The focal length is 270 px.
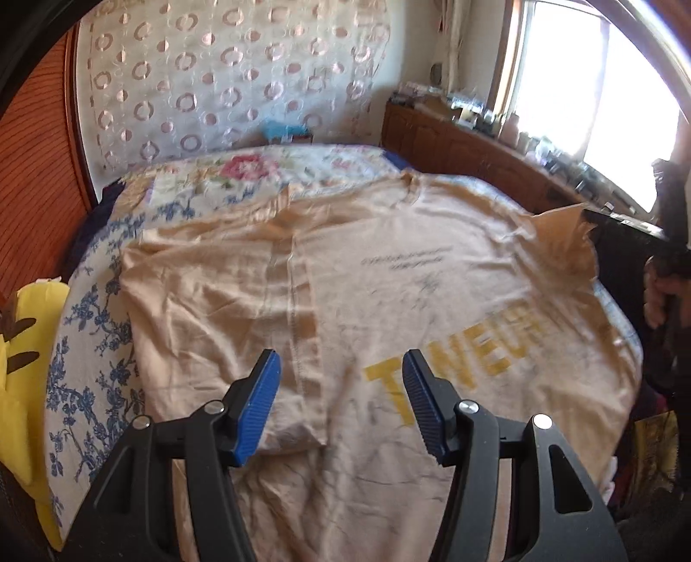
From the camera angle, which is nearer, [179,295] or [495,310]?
[179,295]

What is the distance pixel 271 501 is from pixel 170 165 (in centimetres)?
134.7

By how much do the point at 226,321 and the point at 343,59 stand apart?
2111 mm

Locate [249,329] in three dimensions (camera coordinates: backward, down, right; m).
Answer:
(-0.166, 0.028, -0.062)

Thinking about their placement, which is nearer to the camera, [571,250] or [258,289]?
[258,289]

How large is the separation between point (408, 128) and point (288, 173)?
4.213 ft

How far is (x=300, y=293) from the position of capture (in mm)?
195

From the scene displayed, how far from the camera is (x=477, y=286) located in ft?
0.75

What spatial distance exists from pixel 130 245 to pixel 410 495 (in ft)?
0.97

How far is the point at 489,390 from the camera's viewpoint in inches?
6.10

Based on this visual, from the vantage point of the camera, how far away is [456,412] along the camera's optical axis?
70mm

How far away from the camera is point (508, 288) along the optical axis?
0.771 feet

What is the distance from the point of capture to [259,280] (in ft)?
0.65

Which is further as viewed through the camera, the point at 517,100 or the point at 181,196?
the point at 517,100

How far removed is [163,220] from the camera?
9.97 inches

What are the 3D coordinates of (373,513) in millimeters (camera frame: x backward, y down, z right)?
(-98, 115, 15)

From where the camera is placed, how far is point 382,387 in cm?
15.2
